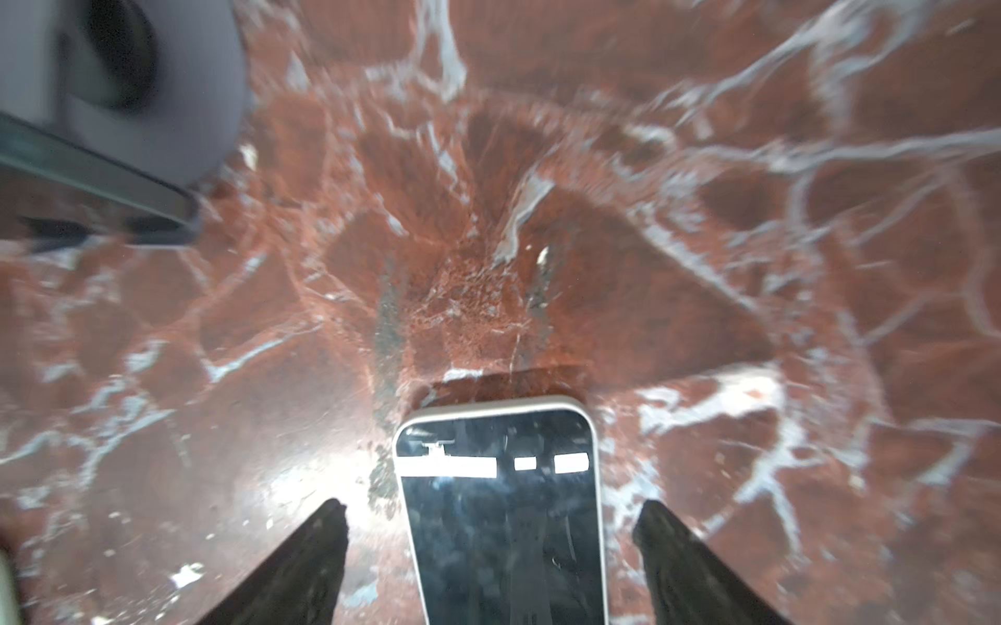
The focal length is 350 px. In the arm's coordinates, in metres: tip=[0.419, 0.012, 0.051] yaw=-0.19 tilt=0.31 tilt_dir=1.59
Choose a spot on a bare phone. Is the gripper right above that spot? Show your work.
Bare phone: pixel (498, 463)
Spot straight below the gripper: (489, 452)
Gap right in the image ~ 0.004 m
Gap up in the image ~ -0.004 m
Image right, in the arm's axes = (cos(yaw), sin(yaw)) = (cos(-0.19), sin(-0.19)) = (0.982, -0.189)
Image up, in the arm's axes = (-sin(yaw), cos(yaw)) = (0.189, 0.982)
Move = gap right * image right + gap up * image up = 0.004 * (0.982, -0.189) + (-0.004) * (0.189, 0.982) = (0.003, -0.005) m
New position = tip + move = (0.419, 0.012) + (0.003, -0.005) = (0.422, 0.007) m
Distance to move = sqrt(0.003**2 + (-0.005)**2) = 0.006 m
Lined up (within 0.02 m)? 0.006 < 0.02, so yes
